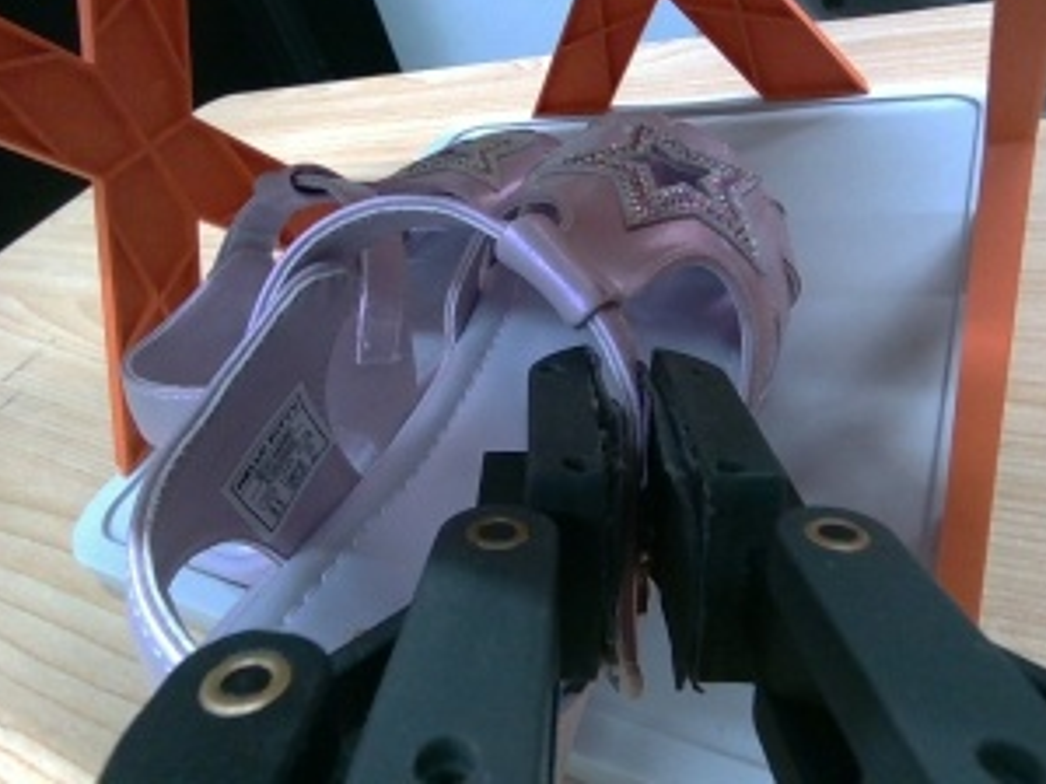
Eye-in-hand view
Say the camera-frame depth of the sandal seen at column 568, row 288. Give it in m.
It's 0.103 m away.
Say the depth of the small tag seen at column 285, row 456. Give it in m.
It's 0.154 m away.
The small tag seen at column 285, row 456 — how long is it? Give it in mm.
24 mm end to end.
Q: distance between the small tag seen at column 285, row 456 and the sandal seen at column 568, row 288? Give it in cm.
It's about 8.1 cm.
